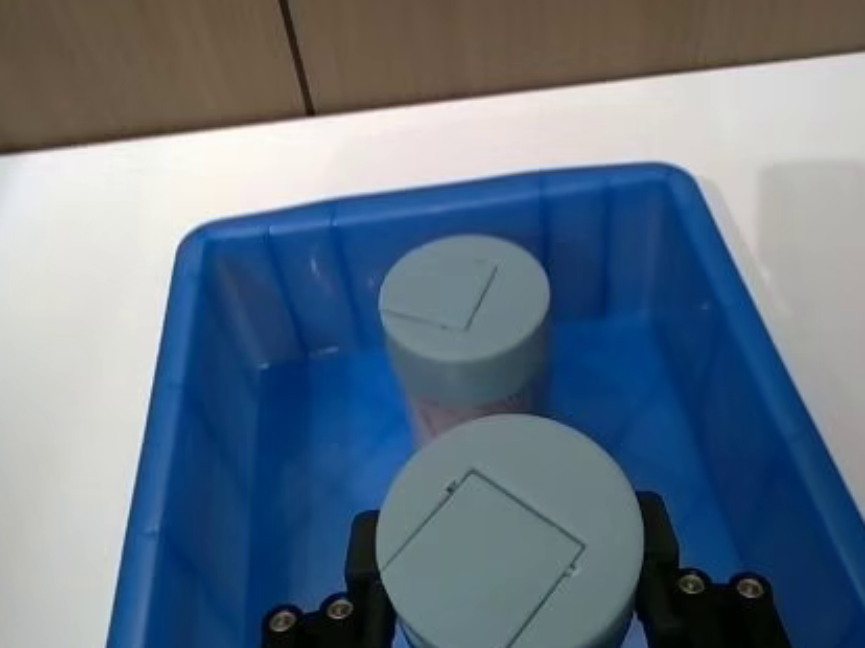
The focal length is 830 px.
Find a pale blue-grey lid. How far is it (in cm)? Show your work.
Pixel: (464, 302)
Edges: (381, 319), (546, 319)
Apparent span = 546 − 381 = 165 px
True span ≈ 4.4 cm
Depth = focal length × true span ÷ apparent span = 830 × 4.4 ÷ 165 = 22.1 cm
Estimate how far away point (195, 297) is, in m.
0.251
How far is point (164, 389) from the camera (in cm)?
22.4
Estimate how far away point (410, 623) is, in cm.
15.2
